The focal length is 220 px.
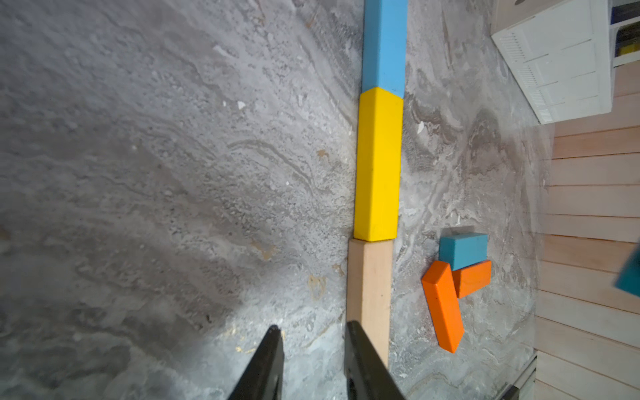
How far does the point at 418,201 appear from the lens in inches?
7.75

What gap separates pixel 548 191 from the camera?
0.538 meters

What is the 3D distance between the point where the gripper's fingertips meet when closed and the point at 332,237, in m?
0.055

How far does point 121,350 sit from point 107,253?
0.034m

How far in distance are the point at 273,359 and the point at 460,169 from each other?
0.257 metres

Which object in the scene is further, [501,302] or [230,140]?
[501,302]

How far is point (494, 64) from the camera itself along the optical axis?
29.0 cm

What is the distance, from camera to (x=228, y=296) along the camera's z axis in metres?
0.104

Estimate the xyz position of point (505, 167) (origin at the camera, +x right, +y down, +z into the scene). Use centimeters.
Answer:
(29.0, -5.3, 33.9)

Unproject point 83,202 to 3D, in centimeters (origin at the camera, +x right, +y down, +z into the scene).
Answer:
(-7.7, -0.1, 7.4)

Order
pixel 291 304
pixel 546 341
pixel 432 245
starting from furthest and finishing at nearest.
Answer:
1. pixel 546 341
2. pixel 432 245
3. pixel 291 304

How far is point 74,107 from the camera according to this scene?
0.237 feet

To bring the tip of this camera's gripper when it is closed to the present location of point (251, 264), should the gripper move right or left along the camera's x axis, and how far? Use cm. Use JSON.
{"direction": "left", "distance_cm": 3.1}

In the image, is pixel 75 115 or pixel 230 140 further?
pixel 230 140

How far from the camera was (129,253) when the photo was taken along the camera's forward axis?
8.2 cm

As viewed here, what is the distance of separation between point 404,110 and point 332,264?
0.128 metres

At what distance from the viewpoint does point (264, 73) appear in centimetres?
10.9

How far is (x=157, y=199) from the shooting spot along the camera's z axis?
8.6 centimetres

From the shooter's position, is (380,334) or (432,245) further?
(432,245)

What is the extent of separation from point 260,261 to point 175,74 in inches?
3.27

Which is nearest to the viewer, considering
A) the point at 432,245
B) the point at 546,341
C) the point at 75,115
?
the point at 75,115

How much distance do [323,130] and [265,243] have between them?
6.9 cm

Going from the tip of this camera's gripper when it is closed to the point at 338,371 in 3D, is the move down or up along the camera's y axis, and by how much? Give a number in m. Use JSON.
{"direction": "down", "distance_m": 0.053}

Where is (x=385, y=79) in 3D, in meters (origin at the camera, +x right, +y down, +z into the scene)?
(0.045, -0.074, 0.141)

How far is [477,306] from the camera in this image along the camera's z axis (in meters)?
0.295

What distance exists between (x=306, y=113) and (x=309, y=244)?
2.74 inches

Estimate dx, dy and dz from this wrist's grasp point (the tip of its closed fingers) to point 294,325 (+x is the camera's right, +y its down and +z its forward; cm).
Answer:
(-1.1, 1.3, 3.1)
